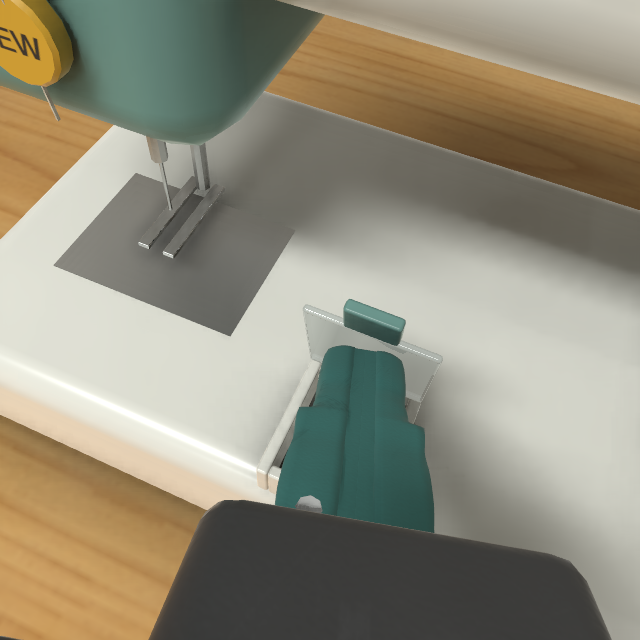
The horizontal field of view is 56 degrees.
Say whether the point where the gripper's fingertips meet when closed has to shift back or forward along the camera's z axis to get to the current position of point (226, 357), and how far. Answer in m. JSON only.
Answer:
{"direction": "forward", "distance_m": 0.056}

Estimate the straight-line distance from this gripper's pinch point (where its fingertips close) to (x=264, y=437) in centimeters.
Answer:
5.6

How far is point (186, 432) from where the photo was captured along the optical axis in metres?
0.207

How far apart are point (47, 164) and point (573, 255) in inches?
12.17

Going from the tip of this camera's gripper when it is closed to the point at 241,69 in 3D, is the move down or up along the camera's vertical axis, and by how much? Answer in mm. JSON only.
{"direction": "up", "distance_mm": 77}

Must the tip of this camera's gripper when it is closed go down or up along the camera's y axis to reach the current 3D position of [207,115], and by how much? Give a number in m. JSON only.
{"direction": "up", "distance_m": 0.066}

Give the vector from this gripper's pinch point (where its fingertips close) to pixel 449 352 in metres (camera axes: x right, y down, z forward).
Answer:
(0.038, -0.003, 0.063)

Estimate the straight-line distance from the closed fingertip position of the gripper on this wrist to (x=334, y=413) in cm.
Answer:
4.1

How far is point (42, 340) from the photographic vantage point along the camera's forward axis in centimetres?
22.3

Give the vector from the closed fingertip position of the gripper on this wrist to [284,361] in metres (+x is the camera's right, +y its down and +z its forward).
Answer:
(-0.025, 0.000, 0.057)

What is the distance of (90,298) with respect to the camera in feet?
0.771

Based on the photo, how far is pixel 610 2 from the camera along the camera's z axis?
0.318ft

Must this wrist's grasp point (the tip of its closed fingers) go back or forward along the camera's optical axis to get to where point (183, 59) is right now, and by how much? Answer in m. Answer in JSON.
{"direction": "back", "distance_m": 0.033}

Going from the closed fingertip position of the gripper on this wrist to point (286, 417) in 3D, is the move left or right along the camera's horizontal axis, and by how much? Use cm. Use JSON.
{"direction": "left", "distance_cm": 2.2}

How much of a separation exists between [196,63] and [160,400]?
11.9cm

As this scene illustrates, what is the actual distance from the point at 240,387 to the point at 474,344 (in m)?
0.091

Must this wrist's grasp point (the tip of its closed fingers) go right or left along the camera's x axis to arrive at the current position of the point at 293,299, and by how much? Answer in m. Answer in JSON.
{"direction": "left", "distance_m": 0.022}

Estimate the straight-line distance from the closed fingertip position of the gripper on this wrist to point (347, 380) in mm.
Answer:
24

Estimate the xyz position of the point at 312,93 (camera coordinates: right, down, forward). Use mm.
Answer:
(-5, -161, 428)

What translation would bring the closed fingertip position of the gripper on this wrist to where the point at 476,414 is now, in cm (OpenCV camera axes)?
(4.5, 1.8, 4.9)
